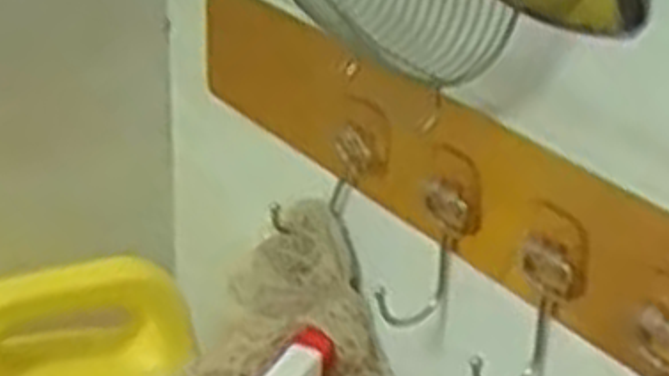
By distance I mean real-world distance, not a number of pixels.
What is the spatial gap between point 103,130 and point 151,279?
0.123 m

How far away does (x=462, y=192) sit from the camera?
0.524 metres

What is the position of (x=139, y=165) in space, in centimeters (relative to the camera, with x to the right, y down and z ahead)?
(-10.8, -1.2, 74.9)

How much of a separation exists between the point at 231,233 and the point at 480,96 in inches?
11.69

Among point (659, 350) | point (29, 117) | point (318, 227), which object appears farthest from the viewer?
point (29, 117)

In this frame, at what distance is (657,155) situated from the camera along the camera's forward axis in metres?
0.436

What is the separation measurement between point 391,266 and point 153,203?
209 mm

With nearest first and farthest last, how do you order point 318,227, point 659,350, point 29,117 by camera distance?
1. point 659,350
2. point 318,227
3. point 29,117

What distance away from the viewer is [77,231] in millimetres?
754

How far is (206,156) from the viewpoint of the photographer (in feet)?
2.363

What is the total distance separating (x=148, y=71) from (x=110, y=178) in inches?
2.45

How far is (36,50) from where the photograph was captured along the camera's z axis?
2.301ft

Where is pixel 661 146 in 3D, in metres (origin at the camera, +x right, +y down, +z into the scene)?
(0.107, -0.014, 0.434)

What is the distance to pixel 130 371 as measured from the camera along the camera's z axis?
654mm

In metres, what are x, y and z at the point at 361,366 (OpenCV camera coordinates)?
(0.012, 0.079, 0.596)

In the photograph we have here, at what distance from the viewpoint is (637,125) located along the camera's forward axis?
442mm

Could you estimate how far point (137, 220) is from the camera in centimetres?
76.9

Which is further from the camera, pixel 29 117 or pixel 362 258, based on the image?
pixel 29 117

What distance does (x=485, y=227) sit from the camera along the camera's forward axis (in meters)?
0.525

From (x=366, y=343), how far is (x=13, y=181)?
230 millimetres

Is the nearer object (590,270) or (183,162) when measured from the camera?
(590,270)

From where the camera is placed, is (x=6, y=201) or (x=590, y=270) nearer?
(x=590, y=270)

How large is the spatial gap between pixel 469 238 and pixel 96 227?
29.3cm
